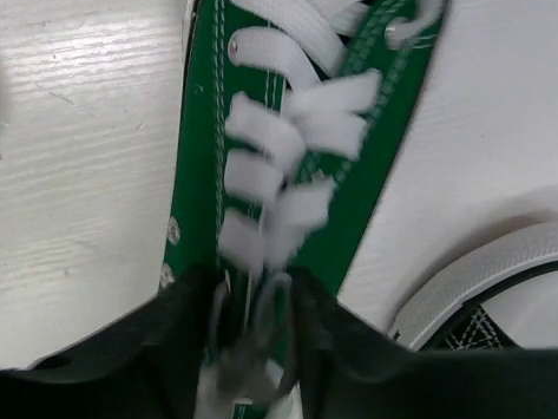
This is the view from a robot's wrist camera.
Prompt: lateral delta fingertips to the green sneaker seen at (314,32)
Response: 2.0 cm to the right

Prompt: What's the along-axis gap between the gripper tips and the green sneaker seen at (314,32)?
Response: Around 4.3 cm

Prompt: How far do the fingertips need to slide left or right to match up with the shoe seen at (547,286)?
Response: 11.7 cm to the right

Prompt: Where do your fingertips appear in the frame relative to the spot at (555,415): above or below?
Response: Above

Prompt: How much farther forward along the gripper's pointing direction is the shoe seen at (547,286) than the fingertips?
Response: Around 1.3 cm

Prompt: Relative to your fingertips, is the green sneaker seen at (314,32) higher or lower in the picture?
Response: Higher

